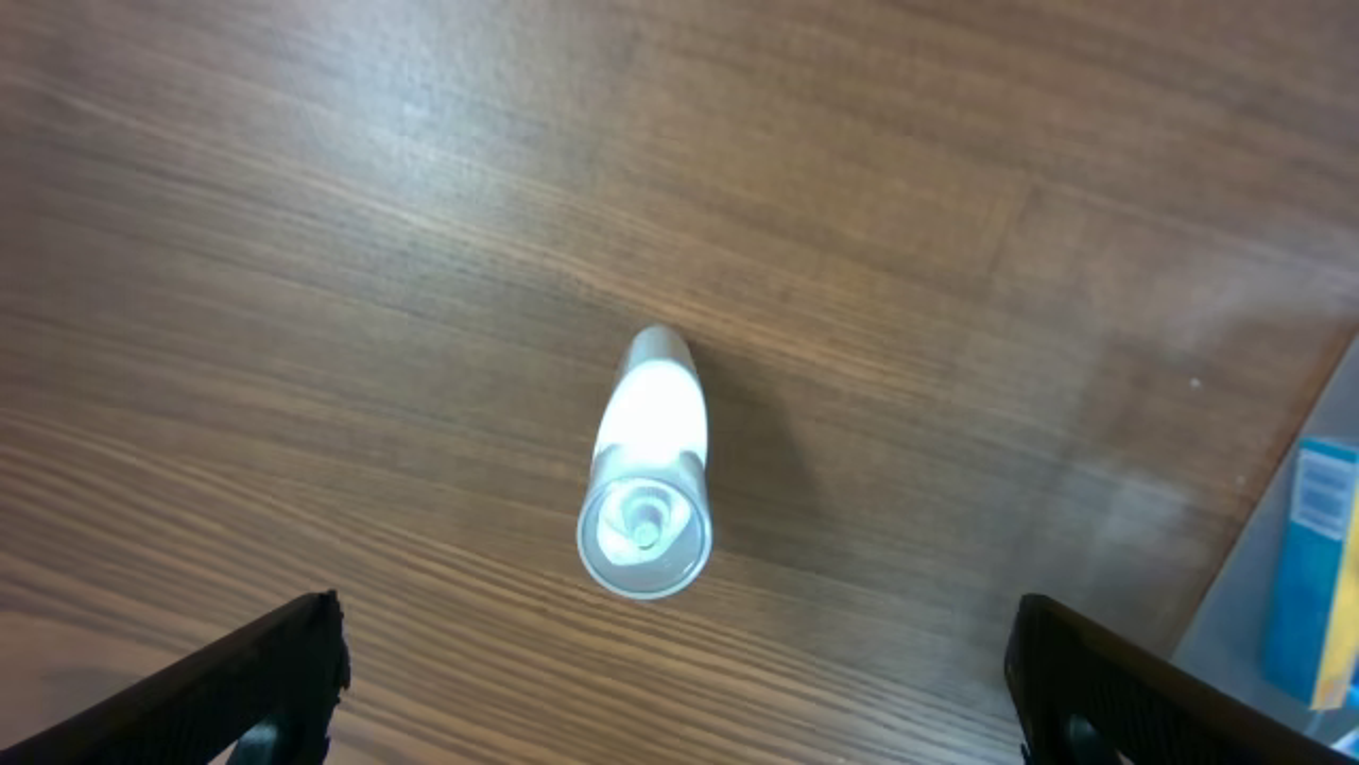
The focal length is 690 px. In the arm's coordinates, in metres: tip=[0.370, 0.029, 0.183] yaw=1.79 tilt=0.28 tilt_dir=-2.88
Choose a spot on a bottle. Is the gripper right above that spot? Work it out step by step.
Bottle: at (644, 530)
Spot straight below the gripper: (680, 484)
Error right in the picture ≈ -0.007 m
Error up in the picture ≈ -0.011 m
Picture right, in the arm's axes = (cos(yaw), sin(yaw)) = (cos(1.79), sin(1.79)) = (-0.217, 0.976)
Picture up, in the arm's axes = (-sin(yaw), cos(yaw)) = (-0.976, -0.217)
Move = error right × picture right + error up × picture up = -0.007 × (-0.217, 0.976) + (-0.011) × (-0.976, -0.217) = (0.012, -0.004) m
New position = tip + move = (0.370, 0.029) + (0.012, -0.004) = (0.382, 0.025) m
Distance to move = √(0.012² + (-0.004)²) = 0.013 m
Lined up (within 0.02 m)? 0.013 < 0.02, so yes
